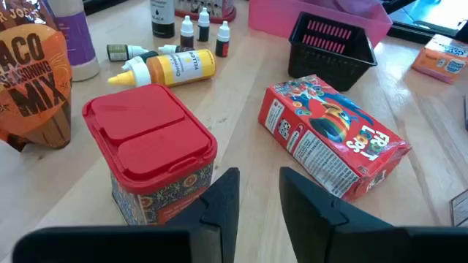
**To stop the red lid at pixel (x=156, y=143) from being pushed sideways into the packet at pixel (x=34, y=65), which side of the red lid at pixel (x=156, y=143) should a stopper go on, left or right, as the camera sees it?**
left

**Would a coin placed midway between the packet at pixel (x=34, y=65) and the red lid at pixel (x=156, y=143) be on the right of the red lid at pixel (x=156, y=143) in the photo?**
no

